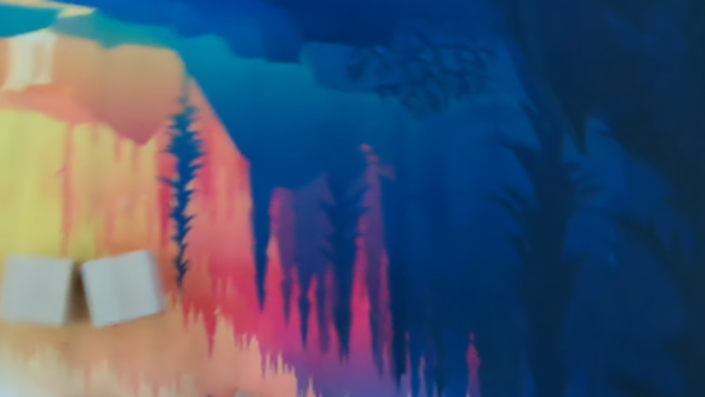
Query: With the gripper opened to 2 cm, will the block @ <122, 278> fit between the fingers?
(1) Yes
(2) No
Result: 2
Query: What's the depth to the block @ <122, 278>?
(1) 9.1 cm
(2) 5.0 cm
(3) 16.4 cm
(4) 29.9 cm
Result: 4
